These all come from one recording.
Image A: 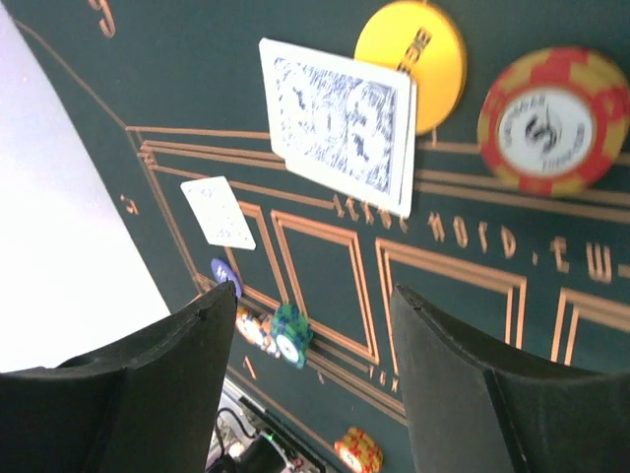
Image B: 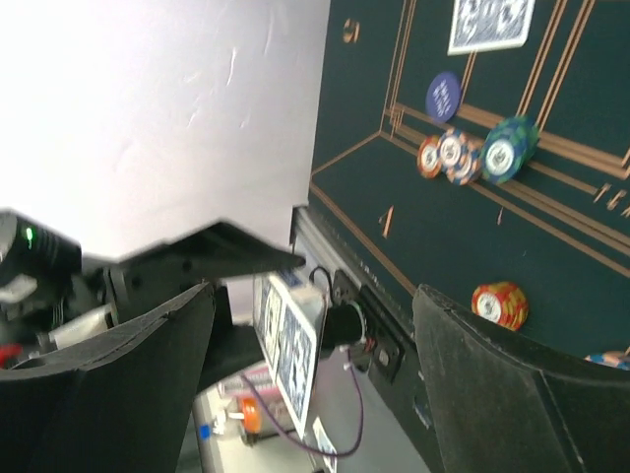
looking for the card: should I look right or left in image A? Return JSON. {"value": "left"}
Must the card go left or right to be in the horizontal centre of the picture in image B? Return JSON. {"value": "left"}
